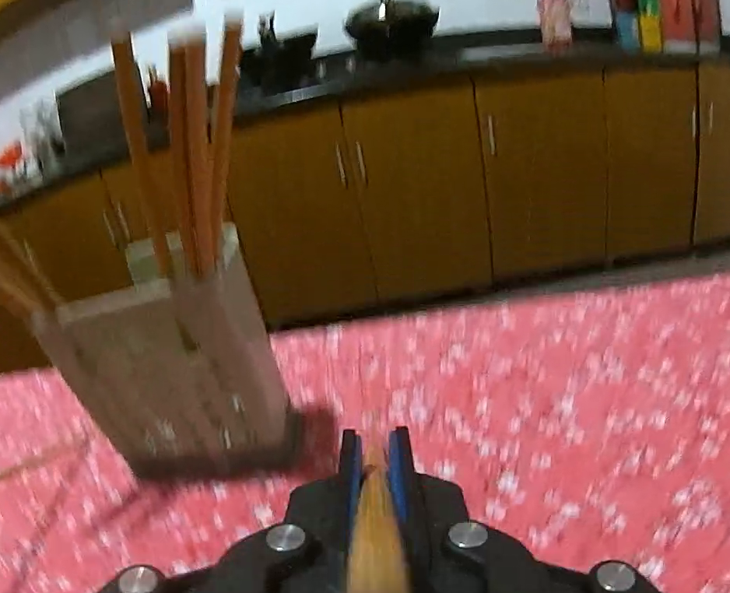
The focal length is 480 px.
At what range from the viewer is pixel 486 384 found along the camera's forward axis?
325 mm

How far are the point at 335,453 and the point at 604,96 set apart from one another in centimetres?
138.8

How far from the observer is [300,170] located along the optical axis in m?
1.32

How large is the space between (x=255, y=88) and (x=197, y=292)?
4.694 ft

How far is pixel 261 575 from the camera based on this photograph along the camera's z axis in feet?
0.21

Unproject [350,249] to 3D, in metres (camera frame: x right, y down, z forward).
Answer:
(-0.044, -0.144, 1.456)

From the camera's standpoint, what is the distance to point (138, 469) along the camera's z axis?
0.970 feet

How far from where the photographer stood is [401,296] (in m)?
1.55

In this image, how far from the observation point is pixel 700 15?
1228 millimetres

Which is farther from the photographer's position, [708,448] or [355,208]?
[355,208]

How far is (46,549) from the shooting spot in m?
0.24

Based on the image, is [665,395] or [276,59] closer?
[665,395]

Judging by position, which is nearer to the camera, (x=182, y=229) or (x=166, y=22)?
(x=182, y=229)

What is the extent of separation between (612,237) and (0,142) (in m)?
2.63

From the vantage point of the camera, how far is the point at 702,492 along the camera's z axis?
20.3cm

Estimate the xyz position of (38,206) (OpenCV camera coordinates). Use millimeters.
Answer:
(-1087, -317, 1308)

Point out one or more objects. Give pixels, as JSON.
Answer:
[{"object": "blurred wooden chopstick", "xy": [375, 559]}]

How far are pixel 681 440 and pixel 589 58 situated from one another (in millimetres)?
1312
